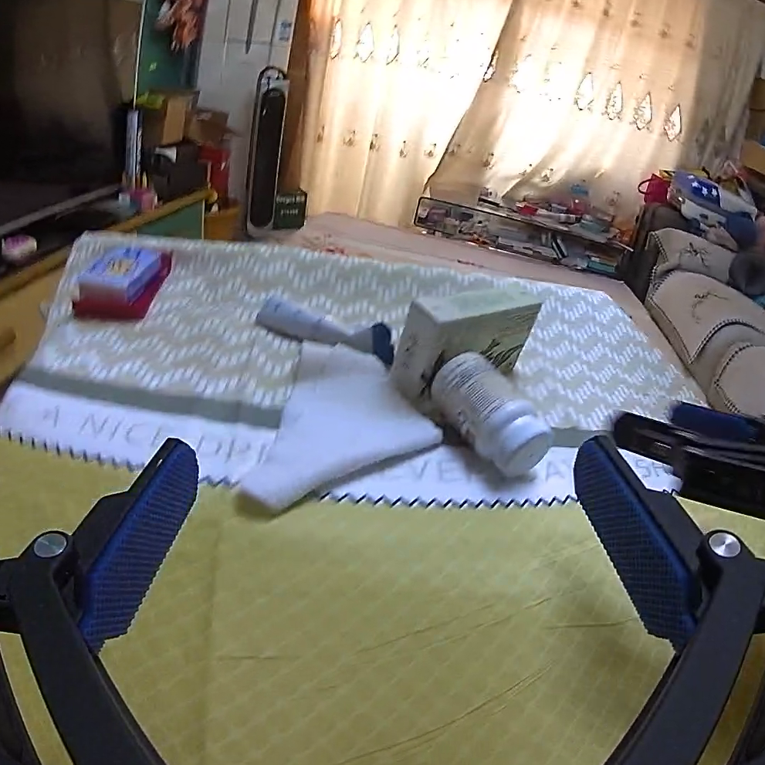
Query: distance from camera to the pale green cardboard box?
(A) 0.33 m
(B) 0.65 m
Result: (A)
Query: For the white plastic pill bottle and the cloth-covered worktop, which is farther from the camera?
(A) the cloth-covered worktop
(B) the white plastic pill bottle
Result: (B)
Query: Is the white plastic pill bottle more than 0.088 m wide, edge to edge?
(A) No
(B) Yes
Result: (A)
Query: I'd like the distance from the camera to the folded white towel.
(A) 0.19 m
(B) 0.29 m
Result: (B)
